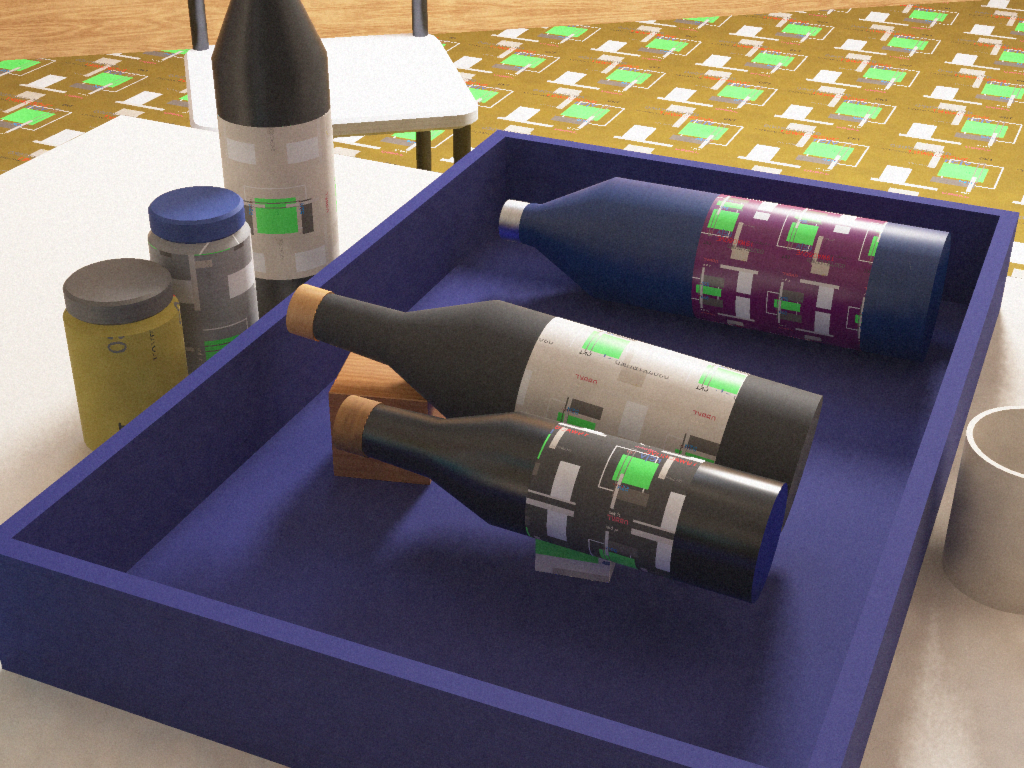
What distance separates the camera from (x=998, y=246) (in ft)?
3.144

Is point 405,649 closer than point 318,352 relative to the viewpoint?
Yes

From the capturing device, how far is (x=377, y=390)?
82.0 cm

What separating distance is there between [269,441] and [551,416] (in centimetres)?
20.8

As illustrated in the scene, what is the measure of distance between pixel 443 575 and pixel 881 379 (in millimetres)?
350

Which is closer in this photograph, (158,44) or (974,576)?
(974,576)

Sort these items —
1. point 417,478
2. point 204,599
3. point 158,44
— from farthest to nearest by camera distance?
1. point 158,44
2. point 417,478
3. point 204,599

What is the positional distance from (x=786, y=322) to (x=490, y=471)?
333 millimetres

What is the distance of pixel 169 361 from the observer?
0.842 meters

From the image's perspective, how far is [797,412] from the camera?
0.735m

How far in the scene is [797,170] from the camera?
3.214m

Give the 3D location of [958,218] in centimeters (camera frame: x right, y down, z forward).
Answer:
(31.5, -11.7, 101.5)

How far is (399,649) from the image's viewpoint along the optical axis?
0.716m

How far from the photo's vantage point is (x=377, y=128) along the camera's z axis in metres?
2.180

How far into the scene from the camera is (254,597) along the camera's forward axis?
0.750m

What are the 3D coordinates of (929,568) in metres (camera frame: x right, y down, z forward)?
(0.226, 0.100, 0.779)

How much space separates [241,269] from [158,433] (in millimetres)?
144
